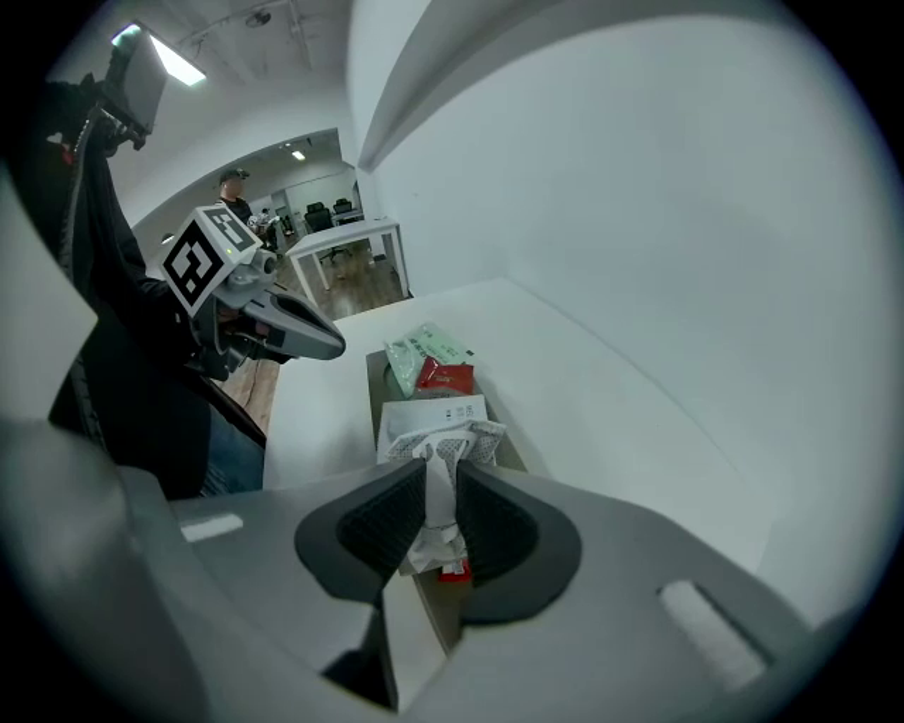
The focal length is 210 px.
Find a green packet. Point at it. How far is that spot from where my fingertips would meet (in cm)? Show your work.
Where the fingertips would meet: pixel (435, 456), depth ≈ 10.7 cm
Green packet: pixel (428, 339), depth ≈ 27.8 cm
Ahead = object depth - fingertip depth = 27.8 - 10.7 = 17.1 cm
Right of the fingertips ≈ -1.9 cm
Down from the fingertips ≈ -7.5 cm
Distance = √(ahead² + right² + down²) = √(17.1² + (-1.9)² + (-7.5)²) = 18.8 cm
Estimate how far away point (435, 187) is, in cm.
79.7
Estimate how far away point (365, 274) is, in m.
2.727
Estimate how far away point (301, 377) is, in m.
0.343
